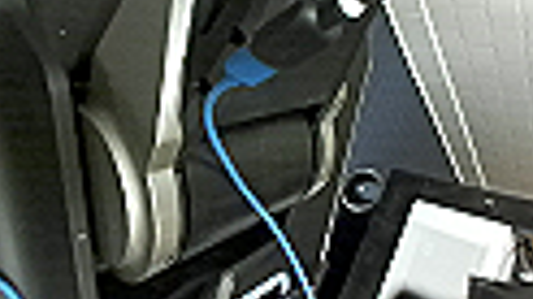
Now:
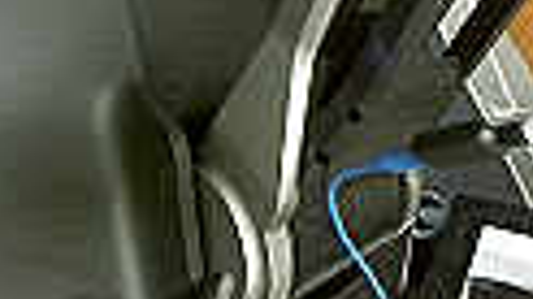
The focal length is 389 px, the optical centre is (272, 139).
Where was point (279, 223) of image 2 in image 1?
[162, 164]
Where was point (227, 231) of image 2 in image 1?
[111, 182]
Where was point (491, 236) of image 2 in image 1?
[421, 210]
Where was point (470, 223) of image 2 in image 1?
[402, 197]
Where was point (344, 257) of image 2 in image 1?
[248, 212]
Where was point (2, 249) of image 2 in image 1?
out of view
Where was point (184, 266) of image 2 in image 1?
[64, 217]
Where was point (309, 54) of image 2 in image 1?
out of view
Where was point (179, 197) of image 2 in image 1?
[56, 139]
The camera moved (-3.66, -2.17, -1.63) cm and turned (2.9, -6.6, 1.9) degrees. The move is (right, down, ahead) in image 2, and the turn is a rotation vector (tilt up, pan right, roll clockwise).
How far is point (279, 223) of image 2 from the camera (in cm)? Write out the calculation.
Match in image 1: (162, 164)
Lens distortion: small
Without the rotation = (162, 164) rotated by (-2.9, 6.6, -1.9) degrees = (210, 186)
Disparity in x = 210 - 279 = -69 px
Pixels from centre = 210 - 272 = -62 px
Depth = (focal length × move right - pixels from centre × move ahead) / disparity = (389 × (-3.66) - (-62) × (-1.63)) / (-69) = (-1423.74 - 101.06) / (-69) = -1524.8 / (-69) = 22.1 cm
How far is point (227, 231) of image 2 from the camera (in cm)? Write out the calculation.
Match in image 1: (111, 182)
Lens distortion: small
Without the rotation = (111, 182) rotated by (-2.9, 6.6, -1.9) degrees = (162, 204)
Disparity in x = 162 - 227 = -65 px
Pixels from centre = 162 - 272 = -110 px
Depth = (focal length × move right - pixels from centre × move ahead) / disparity = (389 × (-3.66) - (-110) × (-1.63)) / (-65) = (-1423.74 - 179.3) / (-65) = -1603.04 / (-65) = 24.7 cm
